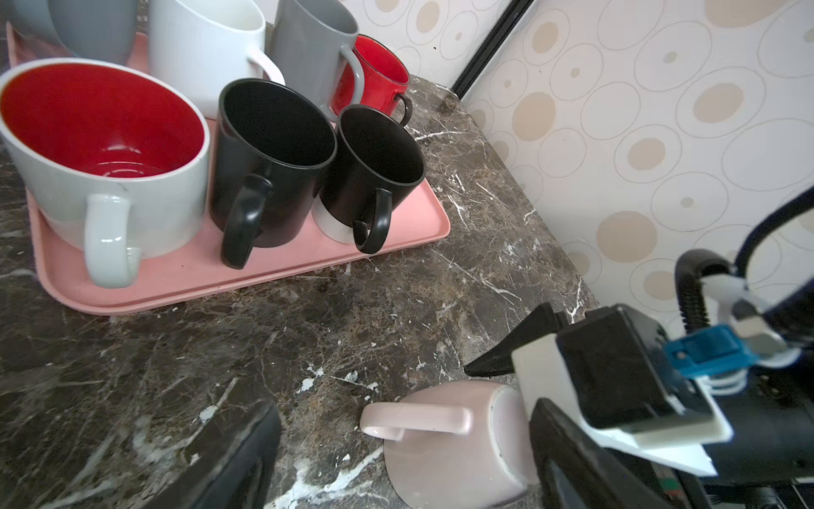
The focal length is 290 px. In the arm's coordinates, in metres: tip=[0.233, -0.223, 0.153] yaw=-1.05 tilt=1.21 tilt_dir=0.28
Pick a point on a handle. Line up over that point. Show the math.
Handle: pixel (111, 260)
Going straight down, the gripper lands at: (285, 460)
Error right in the picture ≈ -0.119 m
Error up in the picture ≈ 0.070 m
Picture right, in the arm's axes = (cos(yaw), sin(yaw)) = (cos(-1.05), sin(-1.05)) = (0.498, -0.867)
Picture up, in the arm's axes = (-sin(yaw), cos(yaw)) = (0.867, 0.498)
Move = error right × picture right + error up × picture up = -0.119 × (0.498, -0.867) + 0.070 × (0.867, 0.498) = (0.001, 0.138) m
New position = tip + move = (0.233, -0.223) + (0.001, 0.138) = (0.234, -0.085) m
Length of the move = √(0.001² + 0.138²) = 0.138 m
Lined up before moving (within 0.02 m)? 0.138 ≥ 0.02, so no
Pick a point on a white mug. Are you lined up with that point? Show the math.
White mug: pixel (204, 36)
Going straight down, the gripper lands at: (285, 460)
Error right in the picture ≈ -0.148 m
Error up in the picture ≈ 0.256 m
Picture right, in the arm's axes = (cos(yaw), sin(yaw)) = (cos(-1.05), sin(-1.05)) = (0.498, -0.867)
Picture up, in the arm's axes = (-sin(yaw), cos(yaw)) = (0.867, 0.498)
Move = error right × picture right + error up × picture up = -0.148 × (0.498, -0.867) + 0.256 × (0.867, 0.498) = (0.148, 0.256) m
New position = tip + move = (0.233, -0.223) + (0.148, 0.256) = (0.381, 0.033) m
Length of the move = √(0.148² + 0.256²) = 0.296 m
Lined up (within 0.02 m)? 0.296 ≥ 0.02, so no
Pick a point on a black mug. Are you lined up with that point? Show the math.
Black mug: pixel (255, 207)
Going straight down, the gripper lands at: (285, 460)
Error right in the picture ≈ -0.068 m
Error up in the picture ≈ 0.115 m
Picture right, in the arm's axes = (cos(yaw), sin(yaw)) = (cos(-1.05), sin(-1.05)) = (0.498, -0.867)
Picture up, in the arm's axes = (-sin(yaw), cos(yaw)) = (0.867, 0.498)
Move = error right × picture right + error up × picture up = -0.068 × (0.498, -0.867) + 0.115 × (0.867, 0.498) = (0.066, 0.116) m
New position = tip + move = (0.233, -0.223) + (0.066, 0.116) = (0.299, -0.107) m
Length of the move = √(0.066² + 0.116²) = 0.133 m
Lined up (within 0.02 m)? 0.133 ≥ 0.02, so no
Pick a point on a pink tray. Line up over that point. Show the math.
Pink tray: pixel (179, 276)
Going straight down, the gripper lands at: (285, 460)
Error right in the picture ≈ -0.101 m
Error up in the picture ≈ 0.099 m
Picture right, in the arm's axes = (cos(yaw), sin(yaw)) = (cos(-1.05), sin(-1.05)) = (0.498, -0.867)
Picture up, in the arm's axes = (-sin(yaw), cos(yaw)) = (0.867, 0.498)
Move = error right × picture right + error up × picture up = -0.101 × (0.498, -0.867) + 0.099 × (0.867, 0.498) = (0.036, 0.137) m
New position = tip + move = (0.233, -0.223) + (0.036, 0.137) = (0.269, -0.086) m
Length of the move = √(0.036² + 0.137²) = 0.142 m
Lined up before moving (within 0.02 m)? 0.142 ≥ 0.02, so no
